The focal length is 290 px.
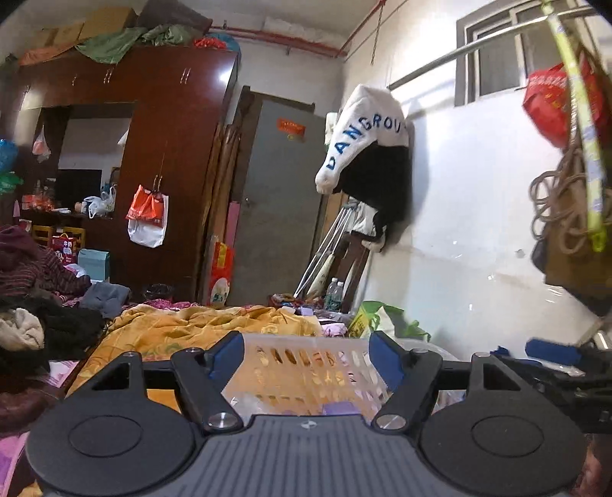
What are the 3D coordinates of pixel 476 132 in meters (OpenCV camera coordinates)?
(0.665, -0.543, 0.872)

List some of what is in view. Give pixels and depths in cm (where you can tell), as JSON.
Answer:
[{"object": "white slotted basket", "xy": [306, 367]}, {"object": "yellow blanket", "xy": [199, 325], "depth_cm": 110.8}]

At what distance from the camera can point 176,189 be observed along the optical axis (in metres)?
2.060

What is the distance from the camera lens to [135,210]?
193.8 centimetres

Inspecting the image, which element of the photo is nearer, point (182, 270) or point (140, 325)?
point (140, 325)

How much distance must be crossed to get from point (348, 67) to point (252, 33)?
3.558ft

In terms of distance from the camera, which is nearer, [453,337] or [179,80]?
[453,337]

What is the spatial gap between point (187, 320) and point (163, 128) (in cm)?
170.6

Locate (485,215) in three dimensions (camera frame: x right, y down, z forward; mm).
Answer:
(624, -196, 838)

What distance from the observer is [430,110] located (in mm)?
1159

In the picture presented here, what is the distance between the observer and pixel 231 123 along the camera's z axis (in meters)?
2.475

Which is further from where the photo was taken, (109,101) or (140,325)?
(109,101)

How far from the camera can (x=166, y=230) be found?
210.9cm

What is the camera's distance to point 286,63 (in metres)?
2.441

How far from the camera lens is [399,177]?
50.86 inches

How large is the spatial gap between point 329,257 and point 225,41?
2234 millimetres

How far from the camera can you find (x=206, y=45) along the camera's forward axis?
177.3 centimetres

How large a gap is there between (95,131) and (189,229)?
5.388 ft
